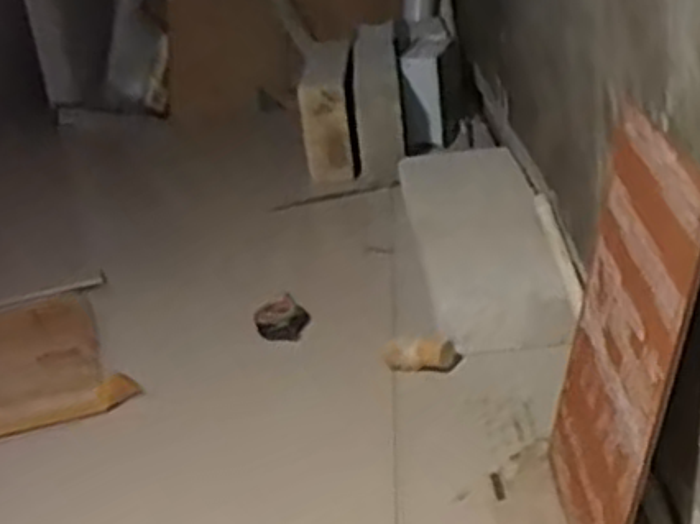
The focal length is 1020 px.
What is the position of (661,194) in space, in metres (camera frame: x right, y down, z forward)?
(0.262, -0.057, 0.843)

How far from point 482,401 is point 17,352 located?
69.4 centimetres

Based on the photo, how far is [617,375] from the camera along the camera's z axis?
3.033 ft

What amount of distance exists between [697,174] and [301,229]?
1308mm

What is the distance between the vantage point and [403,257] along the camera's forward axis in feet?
5.442

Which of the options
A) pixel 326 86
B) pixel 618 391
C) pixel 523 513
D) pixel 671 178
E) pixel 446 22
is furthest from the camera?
pixel 446 22

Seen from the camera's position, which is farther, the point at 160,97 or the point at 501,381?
the point at 160,97

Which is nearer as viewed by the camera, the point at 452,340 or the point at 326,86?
the point at 452,340

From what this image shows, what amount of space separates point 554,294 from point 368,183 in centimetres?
72.5

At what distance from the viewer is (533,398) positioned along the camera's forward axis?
1292 mm

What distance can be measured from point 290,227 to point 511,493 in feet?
3.477

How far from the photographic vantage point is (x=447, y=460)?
3.754 feet

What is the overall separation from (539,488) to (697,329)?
0.352 meters

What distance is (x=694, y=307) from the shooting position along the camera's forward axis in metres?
0.769

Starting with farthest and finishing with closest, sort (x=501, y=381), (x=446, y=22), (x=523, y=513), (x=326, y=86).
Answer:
(x=446, y=22) → (x=326, y=86) → (x=501, y=381) → (x=523, y=513)

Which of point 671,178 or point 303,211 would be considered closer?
point 671,178

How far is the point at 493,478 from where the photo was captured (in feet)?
3.606

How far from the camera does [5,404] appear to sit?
1.370m

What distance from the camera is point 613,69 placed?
3.464 ft

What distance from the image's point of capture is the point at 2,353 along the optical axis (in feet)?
4.962

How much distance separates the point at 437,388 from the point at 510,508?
10.87 inches

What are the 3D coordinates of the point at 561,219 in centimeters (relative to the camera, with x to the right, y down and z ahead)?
(29.6, -6.0, 141.4)

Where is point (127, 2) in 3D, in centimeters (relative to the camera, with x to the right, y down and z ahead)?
(-52.9, -62.0, 253.3)
